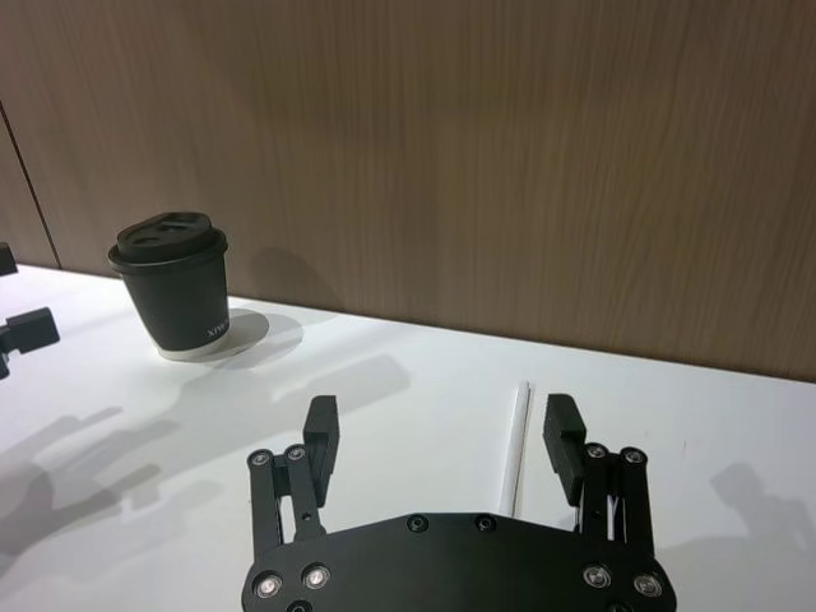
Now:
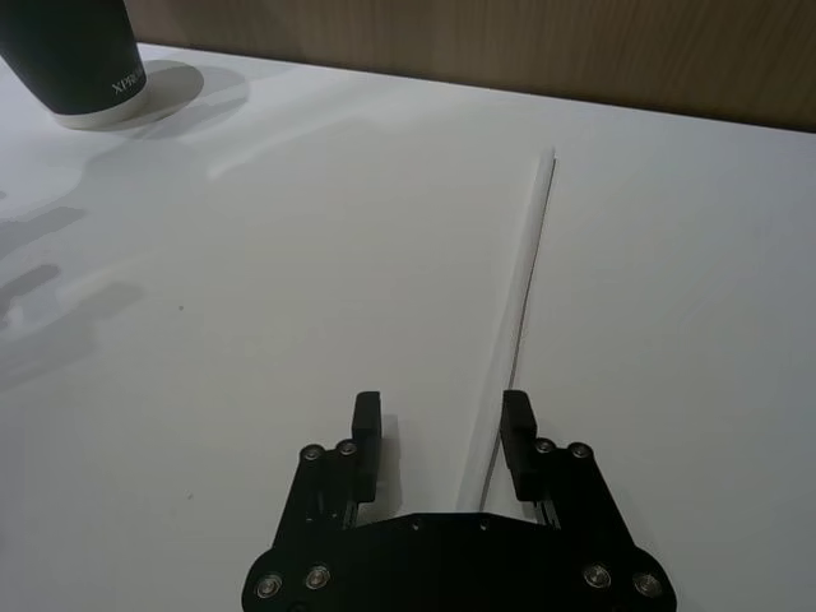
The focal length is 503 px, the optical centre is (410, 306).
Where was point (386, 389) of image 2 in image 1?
hidden
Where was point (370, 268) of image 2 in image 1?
[393, 472]
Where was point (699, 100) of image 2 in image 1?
[636, 344]
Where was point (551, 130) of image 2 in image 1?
[528, 366]
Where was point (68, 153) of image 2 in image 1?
[168, 378]
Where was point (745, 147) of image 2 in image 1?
[675, 379]
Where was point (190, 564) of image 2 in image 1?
out of view
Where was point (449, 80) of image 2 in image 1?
[452, 327]
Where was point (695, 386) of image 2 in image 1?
hidden
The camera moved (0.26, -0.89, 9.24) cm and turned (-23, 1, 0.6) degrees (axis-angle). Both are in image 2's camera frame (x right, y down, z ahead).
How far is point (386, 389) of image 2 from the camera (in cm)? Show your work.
Same point in image 1: hidden, so can't triangulate
Depth by eye ≈ 19.7 cm
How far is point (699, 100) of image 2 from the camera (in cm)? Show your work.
Same point in image 1: (636, 344)
Lens distortion: small
With the camera's turn undone = (636, 344) rotated by (23, -1, -0.6) degrees = (636, 134)
Disparity in x = 636 - 699 = -63 px
Pixels from centre = 636 - 410 = 226 px
Depth = (focal length · move right - pixels from centre · move ahead) / disparity = (503 · 0.26 - 226 · 9.24) / (-63) = (130.78 - 2088.24) / (-63) = -1957.46 / (-63) = 31.1 cm
